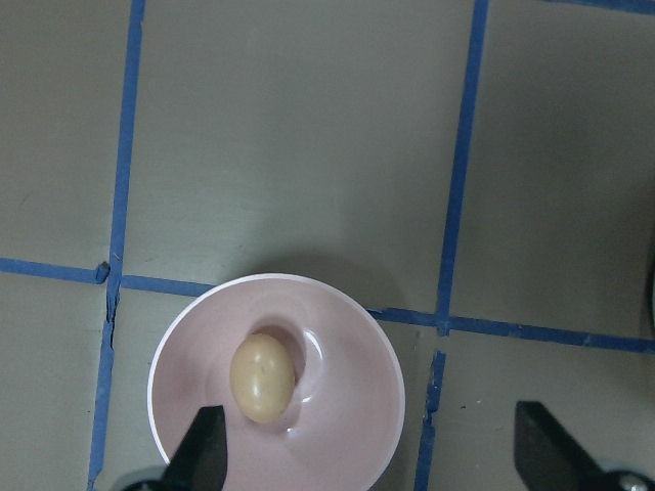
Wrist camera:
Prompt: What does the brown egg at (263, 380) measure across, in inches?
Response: 1.6 inches

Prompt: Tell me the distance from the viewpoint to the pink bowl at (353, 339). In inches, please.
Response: 12.3 inches

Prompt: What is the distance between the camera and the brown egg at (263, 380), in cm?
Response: 29.9 centimeters

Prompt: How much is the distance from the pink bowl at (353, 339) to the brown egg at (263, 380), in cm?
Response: 6.3 centimeters

